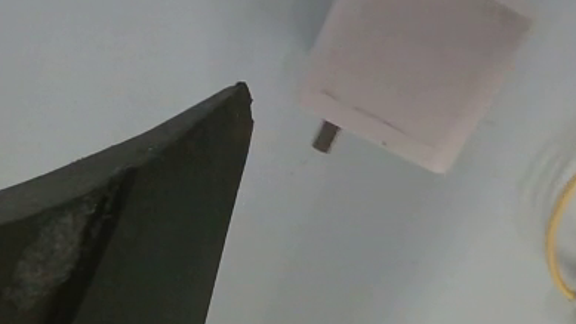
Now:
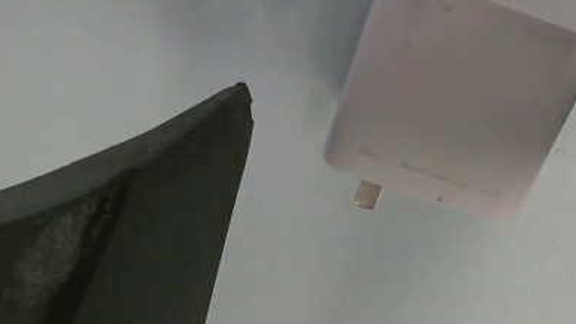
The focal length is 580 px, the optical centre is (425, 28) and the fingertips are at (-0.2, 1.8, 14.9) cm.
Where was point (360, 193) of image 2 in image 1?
[321, 136]
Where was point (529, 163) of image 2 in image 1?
[465, 120]
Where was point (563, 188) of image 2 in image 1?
[494, 148]
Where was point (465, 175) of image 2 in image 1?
[408, 124]
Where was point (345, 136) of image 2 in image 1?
[311, 77]
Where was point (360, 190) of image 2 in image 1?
[321, 132]
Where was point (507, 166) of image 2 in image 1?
[446, 120]
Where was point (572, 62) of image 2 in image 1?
[508, 36]
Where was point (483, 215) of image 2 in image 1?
[421, 162]
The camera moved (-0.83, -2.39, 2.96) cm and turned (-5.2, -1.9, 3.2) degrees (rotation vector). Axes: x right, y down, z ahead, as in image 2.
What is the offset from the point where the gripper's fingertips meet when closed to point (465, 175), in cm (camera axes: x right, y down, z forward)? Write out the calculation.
Match in image 1: (408, 124)
Lens distortion: small
With the camera's turn undone = (408, 124) rotated by (5.2, 1.9, -3.2) degrees = (431, 71)
Disparity in y = 71 - 175 = -104 px
Pixels from centre = 71 - 28 = 43 px
Depth = (focal length * move down - pixels from centre * move ahead) / disparity = (580 * (-2.39) - 43 * 2.96) / (-104) = (-1386.2 - 127.28) / (-104) = -1513.48 / (-104) = 14.6 cm
Right of the camera = (x - centre x) * depth / focal length = (465 - 425) * 14.6 / 580 = 1.0 cm
Down from the camera = (y - centre y) * depth / focal length = (175 - 28) * 14.6 / 580 = 3.7 cm
From the fingertips = (right, down, depth) - fingertips = (1.0, 3.7, 14.6) - (-0.2, 1.8, 14.9) = (1.2, 1.9, -0.3) cm
Would closing now pinch that exact spot? yes
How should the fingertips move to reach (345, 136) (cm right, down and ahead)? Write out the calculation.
Match in image 1: (311, 77)
Lens distortion: small
With the camera's turn undone = (311, 77) rotated by (5.2, 1.9, -3.2) degrees = (333, 30)
Disparity in y = 30 - 136 = -106 px
Pixels from centre = 30 - 28 = 2 px
Depth = (focal length * move down - pixels from centre * move ahead) / disparity = (580 * (-2.39) - 2 * 2.96) / (-106) = (-1386.2 - 5.92) / (-106) = -1392.12 / (-106) = 13.1 cm
Right of the camera = (x - centre x) * depth / focal length = (345 - 425) * 13.1 / 580 = -1.8 cm
Down from the camera = (y - centre y) * depth / focal length = (136 - 28) * 13.1 / 580 = 2.4 cm
From the fingertips = (right, down, depth) - fingertips = (-1.8, 2.4, 13.1) - (-0.2, 1.8, 14.9) = (-1.6, 0.6, -1.8) cm
Would closing now pinch that exact spot? yes
